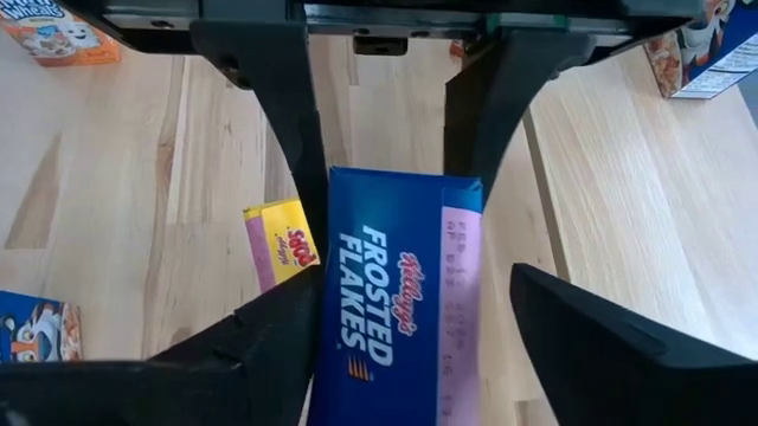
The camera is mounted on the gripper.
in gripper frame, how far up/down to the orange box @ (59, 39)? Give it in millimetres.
up 83 mm

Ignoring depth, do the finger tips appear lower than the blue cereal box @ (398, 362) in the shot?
no

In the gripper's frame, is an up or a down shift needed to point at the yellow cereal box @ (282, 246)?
down

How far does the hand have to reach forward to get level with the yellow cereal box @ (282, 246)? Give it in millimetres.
118 mm

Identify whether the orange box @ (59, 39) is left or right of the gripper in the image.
left

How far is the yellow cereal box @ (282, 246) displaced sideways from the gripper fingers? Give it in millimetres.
left 75 mm

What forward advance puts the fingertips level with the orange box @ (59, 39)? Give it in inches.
11.8 in

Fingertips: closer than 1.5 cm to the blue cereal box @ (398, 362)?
no

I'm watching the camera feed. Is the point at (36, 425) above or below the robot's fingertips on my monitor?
below

